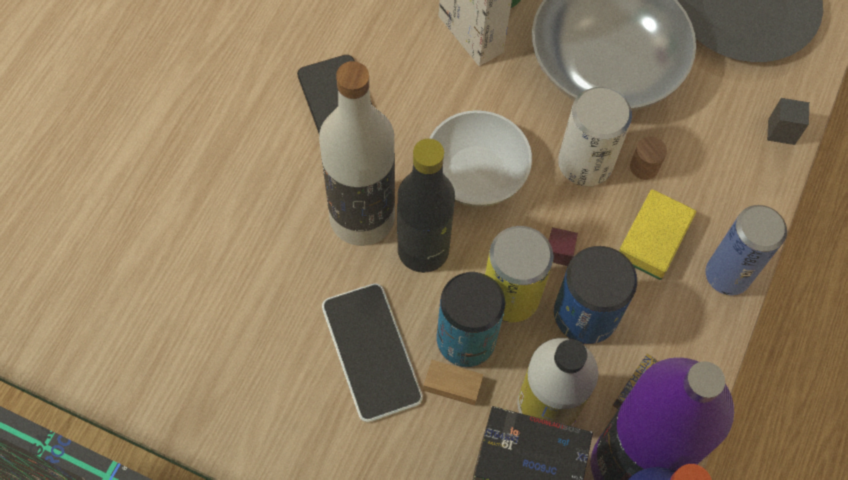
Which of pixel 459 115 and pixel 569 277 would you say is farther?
pixel 459 115

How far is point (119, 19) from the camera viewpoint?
1.393 m

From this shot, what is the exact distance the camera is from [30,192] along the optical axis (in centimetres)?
129.2

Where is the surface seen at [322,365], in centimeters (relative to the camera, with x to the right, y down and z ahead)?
(-11.1, 13.7, 121.5)

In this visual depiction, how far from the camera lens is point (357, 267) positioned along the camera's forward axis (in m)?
1.263

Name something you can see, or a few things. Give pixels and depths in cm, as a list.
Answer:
- bottle [558,381]: 106.6 cm

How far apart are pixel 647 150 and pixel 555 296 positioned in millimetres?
203

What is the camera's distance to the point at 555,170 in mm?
1319

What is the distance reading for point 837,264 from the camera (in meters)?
2.244

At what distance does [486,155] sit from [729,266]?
0.311 meters

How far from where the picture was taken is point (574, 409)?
110.5 centimetres

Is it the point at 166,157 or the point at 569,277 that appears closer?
the point at 569,277

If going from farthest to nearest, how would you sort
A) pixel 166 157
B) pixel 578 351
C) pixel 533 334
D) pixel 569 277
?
pixel 166 157 → pixel 533 334 → pixel 569 277 → pixel 578 351

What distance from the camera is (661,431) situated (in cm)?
94.1

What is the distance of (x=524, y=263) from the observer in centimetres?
113.7

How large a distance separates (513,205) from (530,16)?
268mm

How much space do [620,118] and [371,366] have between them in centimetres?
38.2

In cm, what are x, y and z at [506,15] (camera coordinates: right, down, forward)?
(9.7, -26.5, 130.9)
